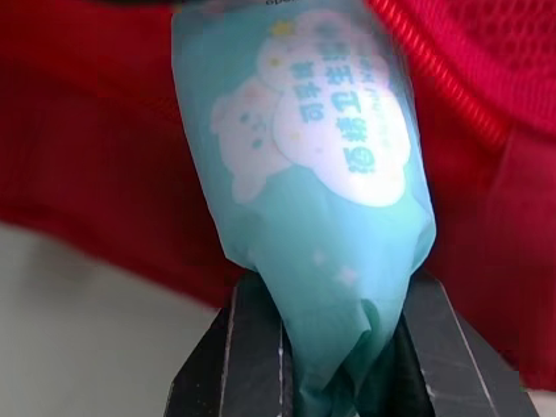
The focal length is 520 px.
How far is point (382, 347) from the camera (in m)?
0.07
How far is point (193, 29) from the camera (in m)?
0.09
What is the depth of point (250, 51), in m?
0.08
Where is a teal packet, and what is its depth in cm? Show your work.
Location: (306, 151)
Edge pixels: (223, 248), (428, 184)
Span in pixels = sqrt((428 - 223)**2 + (248 - 184)**2) = 215 px
Real span ~ 3.2 cm
Depth = focal length * real span / span in pixels = 520 * 3.2 / 215 = 7.7 cm
